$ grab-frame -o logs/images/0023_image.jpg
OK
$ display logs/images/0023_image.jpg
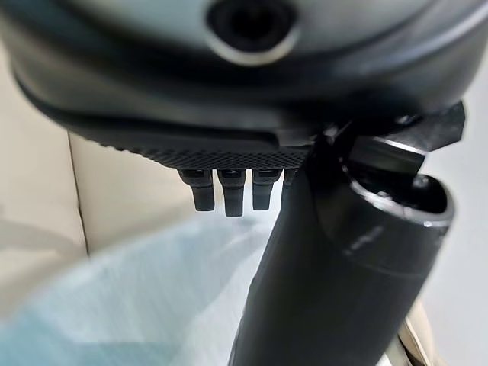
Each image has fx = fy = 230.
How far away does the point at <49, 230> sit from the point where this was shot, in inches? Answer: 10.5 in
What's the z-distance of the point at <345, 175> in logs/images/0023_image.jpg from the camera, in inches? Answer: 2.3 in
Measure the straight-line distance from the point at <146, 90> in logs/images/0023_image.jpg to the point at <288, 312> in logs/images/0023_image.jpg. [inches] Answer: 2.9 in
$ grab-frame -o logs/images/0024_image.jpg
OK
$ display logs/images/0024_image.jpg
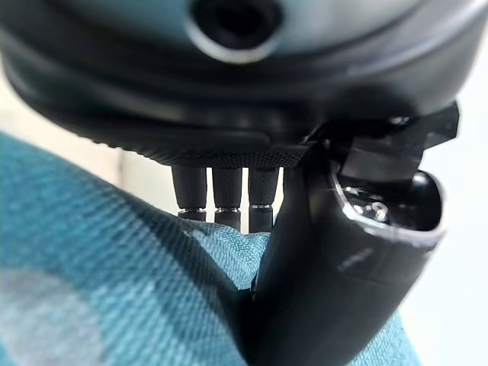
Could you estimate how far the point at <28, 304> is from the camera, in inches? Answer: 1.6 in
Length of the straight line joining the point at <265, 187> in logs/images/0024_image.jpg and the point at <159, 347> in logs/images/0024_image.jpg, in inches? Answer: 4.0 in
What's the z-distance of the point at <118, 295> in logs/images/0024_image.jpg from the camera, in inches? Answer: 2.0 in
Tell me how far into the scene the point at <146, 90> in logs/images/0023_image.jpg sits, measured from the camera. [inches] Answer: 2.2 in
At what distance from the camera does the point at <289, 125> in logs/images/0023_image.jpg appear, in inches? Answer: 2.4 in
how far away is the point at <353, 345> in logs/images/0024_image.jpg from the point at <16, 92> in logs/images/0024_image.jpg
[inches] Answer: 4.4 in
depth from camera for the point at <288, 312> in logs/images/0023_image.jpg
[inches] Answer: 2.8 in
